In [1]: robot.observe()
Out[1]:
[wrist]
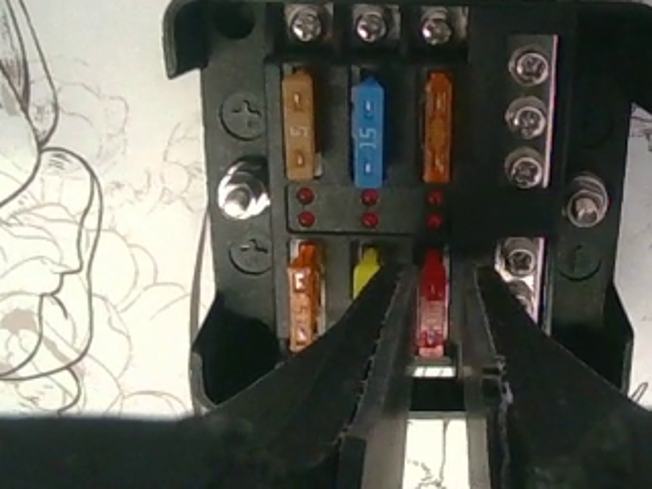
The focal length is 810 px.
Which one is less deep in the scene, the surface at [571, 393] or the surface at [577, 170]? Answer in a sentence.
I'd say the surface at [571, 393].
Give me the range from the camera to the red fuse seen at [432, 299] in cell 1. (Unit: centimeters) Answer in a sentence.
The depth is 16.3 centimetres.
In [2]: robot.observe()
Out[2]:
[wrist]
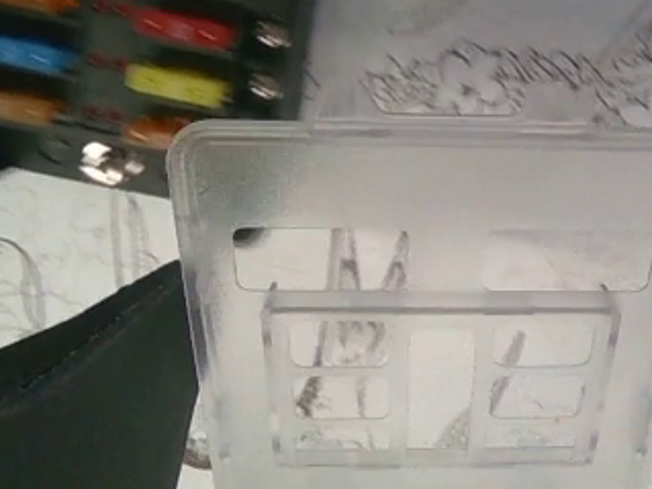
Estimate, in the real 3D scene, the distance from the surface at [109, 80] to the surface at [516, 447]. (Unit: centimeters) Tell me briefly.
Just about 11.8 centimetres.
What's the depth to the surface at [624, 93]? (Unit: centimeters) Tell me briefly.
Maybe 19.7 centimetres.
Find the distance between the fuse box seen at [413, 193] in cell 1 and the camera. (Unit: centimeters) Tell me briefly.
Around 15.6 centimetres.
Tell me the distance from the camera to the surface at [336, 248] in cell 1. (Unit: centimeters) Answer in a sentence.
It's 16.3 centimetres away.
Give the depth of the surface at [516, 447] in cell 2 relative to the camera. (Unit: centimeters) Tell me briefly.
Around 14.1 centimetres.
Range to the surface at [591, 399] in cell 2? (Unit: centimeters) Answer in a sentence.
Its depth is about 13.6 centimetres.
